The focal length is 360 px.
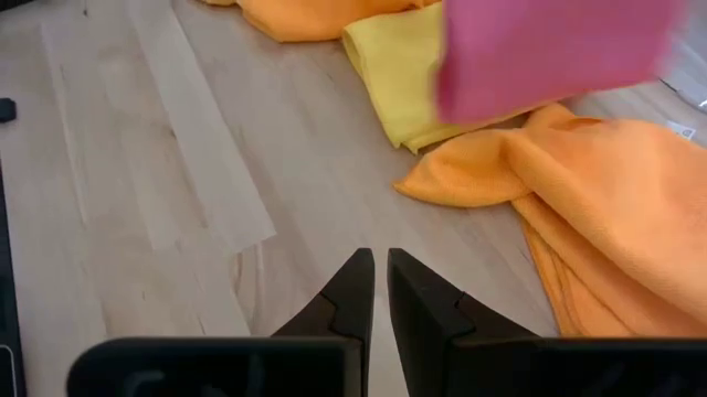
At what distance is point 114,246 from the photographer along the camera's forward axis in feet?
0.919

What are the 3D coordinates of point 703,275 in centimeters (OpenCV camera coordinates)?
(20.9, 4.4, 21.1)

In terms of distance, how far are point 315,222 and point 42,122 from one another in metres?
0.290

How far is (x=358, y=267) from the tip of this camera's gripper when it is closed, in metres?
0.021

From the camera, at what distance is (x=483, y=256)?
0.260 m

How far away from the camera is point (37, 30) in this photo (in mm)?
400

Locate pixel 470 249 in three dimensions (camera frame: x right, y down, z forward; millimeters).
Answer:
(87, 36, 263)

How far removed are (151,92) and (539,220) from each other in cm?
36.6

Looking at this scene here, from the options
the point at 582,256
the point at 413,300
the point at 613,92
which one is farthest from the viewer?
the point at 613,92

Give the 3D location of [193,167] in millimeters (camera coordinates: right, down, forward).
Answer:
(-137, -29, 310)

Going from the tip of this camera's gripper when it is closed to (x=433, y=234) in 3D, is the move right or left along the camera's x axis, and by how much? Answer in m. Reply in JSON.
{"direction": "right", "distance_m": 0.051}

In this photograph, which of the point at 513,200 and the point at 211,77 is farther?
the point at 211,77

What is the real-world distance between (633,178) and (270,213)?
262mm

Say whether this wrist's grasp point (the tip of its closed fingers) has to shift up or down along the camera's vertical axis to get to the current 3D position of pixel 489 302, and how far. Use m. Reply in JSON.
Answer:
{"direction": "down", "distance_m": 0.052}

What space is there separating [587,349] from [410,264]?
0.058m

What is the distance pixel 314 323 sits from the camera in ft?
0.205

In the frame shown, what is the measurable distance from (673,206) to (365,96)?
0.806ft

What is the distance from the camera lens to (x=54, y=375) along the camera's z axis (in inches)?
9.52

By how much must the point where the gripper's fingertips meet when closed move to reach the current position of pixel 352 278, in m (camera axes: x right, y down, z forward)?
(-0.010, -0.001, -0.027)

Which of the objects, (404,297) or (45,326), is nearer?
(404,297)

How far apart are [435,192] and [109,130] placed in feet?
0.992

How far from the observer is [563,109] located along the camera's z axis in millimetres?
303

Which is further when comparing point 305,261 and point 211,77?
point 211,77

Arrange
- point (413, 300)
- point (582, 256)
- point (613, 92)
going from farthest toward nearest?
point (613, 92) → point (582, 256) → point (413, 300)

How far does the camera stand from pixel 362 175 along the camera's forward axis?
0.973 feet

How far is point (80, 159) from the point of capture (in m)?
0.319

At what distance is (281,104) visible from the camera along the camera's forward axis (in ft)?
1.103
